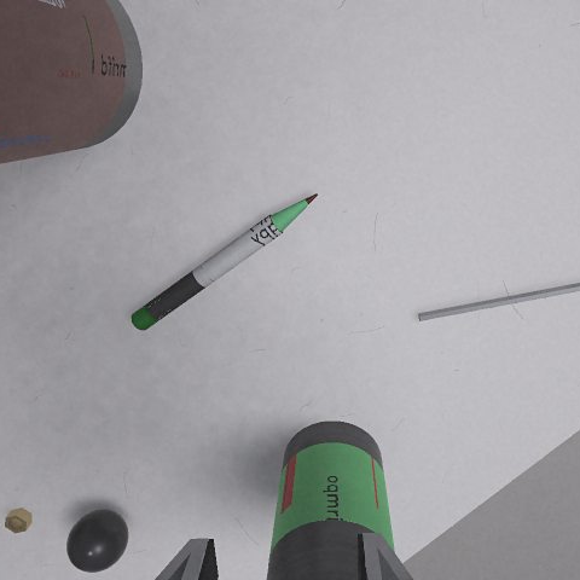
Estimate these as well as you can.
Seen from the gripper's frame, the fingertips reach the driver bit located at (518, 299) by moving 8.3 cm to the right, 2.1 cm up and 9.8 cm forward.
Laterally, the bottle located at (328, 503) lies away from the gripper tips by 1.0 cm to the right.
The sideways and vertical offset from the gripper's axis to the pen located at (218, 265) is 3.0 cm to the left and 3.6 cm up.
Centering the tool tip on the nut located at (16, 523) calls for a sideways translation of 13.6 cm to the left.
